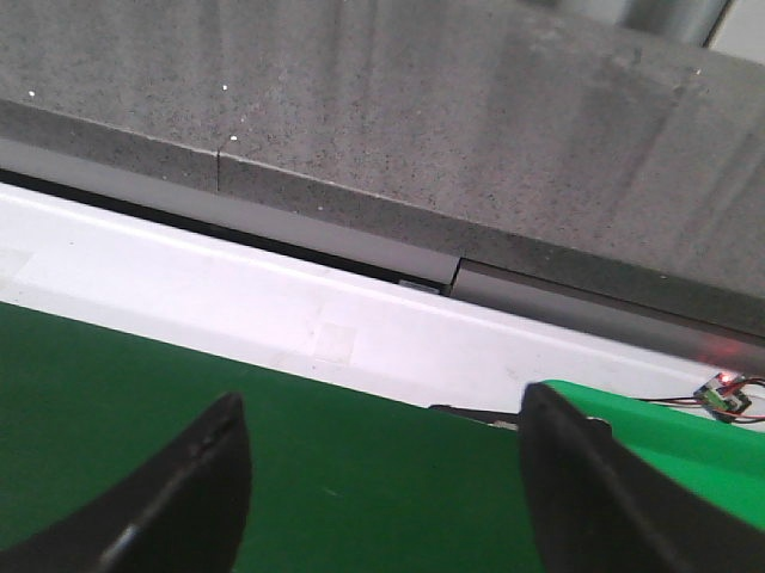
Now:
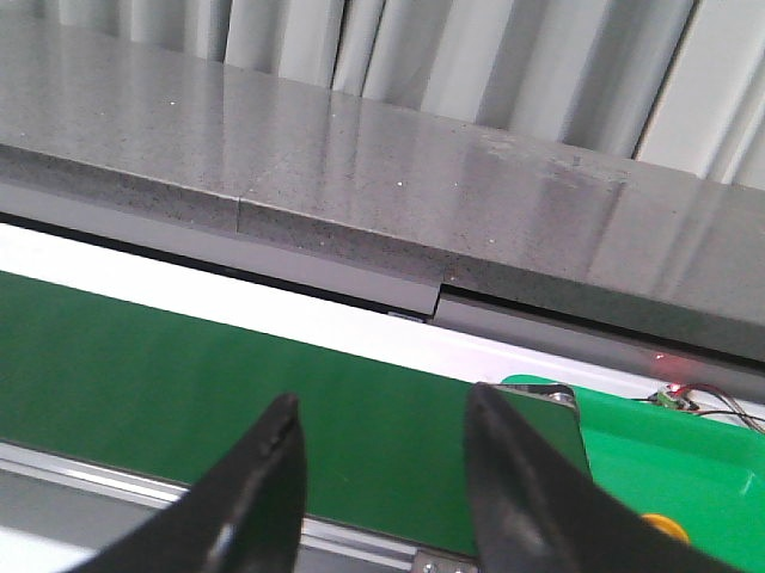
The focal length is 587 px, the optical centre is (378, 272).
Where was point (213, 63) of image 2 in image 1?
out of view
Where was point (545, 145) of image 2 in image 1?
[601, 30]
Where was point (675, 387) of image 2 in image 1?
[728, 378]
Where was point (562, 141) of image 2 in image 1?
[622, 22]
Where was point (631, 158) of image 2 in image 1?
[704, 45]
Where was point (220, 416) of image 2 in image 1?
hidden
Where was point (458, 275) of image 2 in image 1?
[482, 249]
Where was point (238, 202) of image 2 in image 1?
[216, 157]
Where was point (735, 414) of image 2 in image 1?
out of view
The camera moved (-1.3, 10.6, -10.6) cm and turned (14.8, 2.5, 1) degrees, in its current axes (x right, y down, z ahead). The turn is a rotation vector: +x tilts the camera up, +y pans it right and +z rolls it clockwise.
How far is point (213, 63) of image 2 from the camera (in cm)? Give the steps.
In image 1: out of view, so can't triangulate
Depth by eye ≈ 110.2 cm
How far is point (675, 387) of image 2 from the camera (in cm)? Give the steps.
In image 1: (728, 378)
Lens distortion: small
Without the rotation = (728, 378) rotated by (-14.8, -2.5, -1) degrees = (724, 534)
Shift in y = 534 − 387 = 147 px
Pixels from centre = 534 − 272 = 262 px
Depth = (focal length × move down − pixels from centre × move ahead) / shift = (587 × 10.6 − 262 × (-10.6)) / 147 = (6222.2 − (-2777.2)) / 147 = 8999.4 / 147 = 61.2 cm
